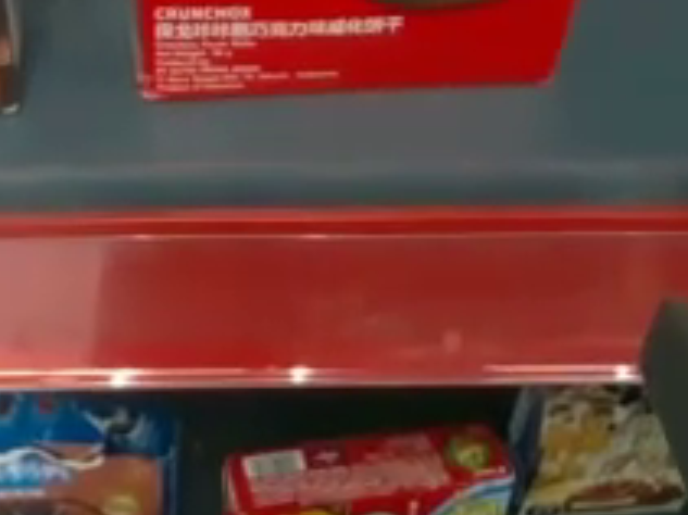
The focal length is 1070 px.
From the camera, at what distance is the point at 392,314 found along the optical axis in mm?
239

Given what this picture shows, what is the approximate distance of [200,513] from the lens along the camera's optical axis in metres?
0.61

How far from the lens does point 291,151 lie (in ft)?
0.78

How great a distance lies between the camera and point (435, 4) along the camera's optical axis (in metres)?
0.24

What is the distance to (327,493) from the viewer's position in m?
0.55

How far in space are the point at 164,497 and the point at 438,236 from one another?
1.227 feet

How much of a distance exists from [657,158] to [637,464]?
40.2cm

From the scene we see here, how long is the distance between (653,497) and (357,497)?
0.620ft

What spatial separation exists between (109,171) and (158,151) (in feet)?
0.04

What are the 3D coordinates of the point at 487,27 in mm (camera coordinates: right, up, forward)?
(29, 49, 248)

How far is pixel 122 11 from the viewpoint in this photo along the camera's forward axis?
273 millimetres

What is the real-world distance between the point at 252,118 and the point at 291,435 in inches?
15.19

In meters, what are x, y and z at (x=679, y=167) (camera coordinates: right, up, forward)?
(0.069, 0.018, 0.245)

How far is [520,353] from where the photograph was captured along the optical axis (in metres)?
0.25

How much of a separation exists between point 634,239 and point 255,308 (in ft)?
0.26

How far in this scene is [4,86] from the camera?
0.23m

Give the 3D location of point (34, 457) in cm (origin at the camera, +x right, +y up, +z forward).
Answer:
(-16.5, -10.6, 54.5)

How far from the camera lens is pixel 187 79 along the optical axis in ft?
0.80
